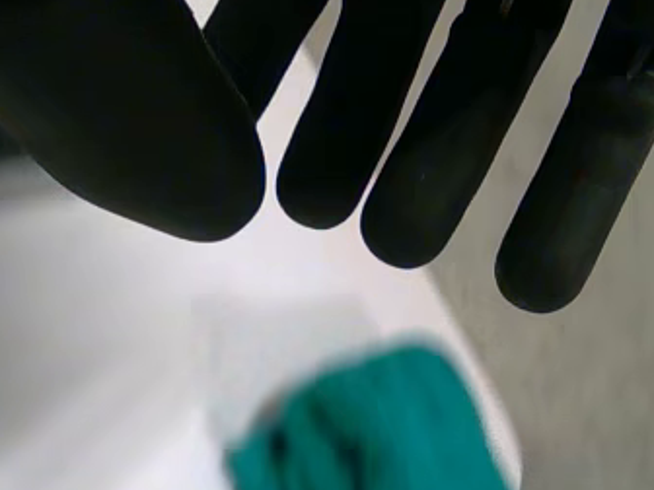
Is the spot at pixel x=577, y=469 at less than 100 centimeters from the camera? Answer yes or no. Yes
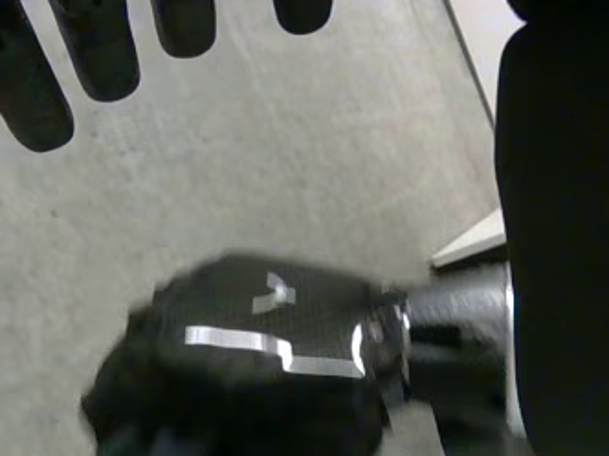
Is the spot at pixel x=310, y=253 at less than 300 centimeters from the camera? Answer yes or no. Yes
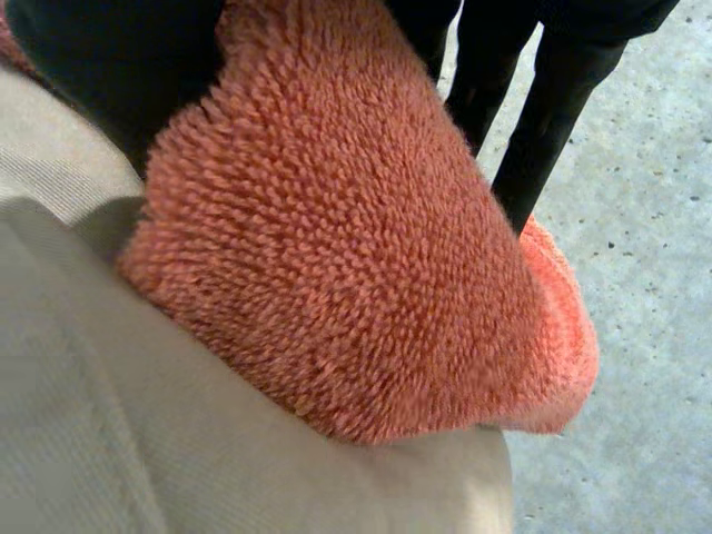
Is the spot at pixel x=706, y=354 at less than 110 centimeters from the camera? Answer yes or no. Yes
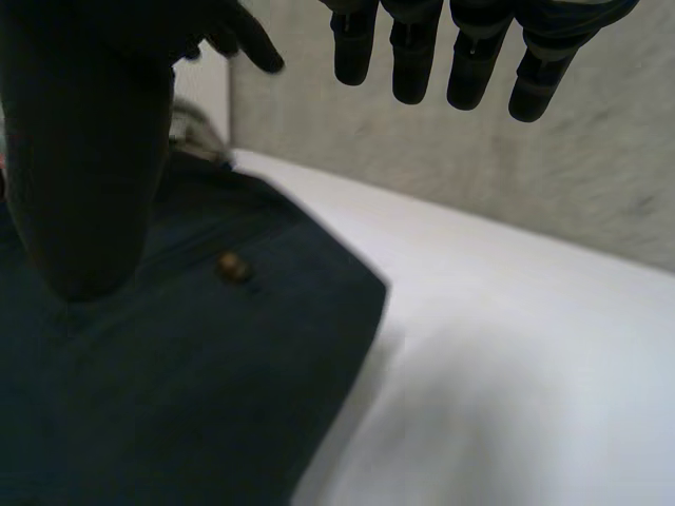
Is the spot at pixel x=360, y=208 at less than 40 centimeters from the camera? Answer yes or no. No
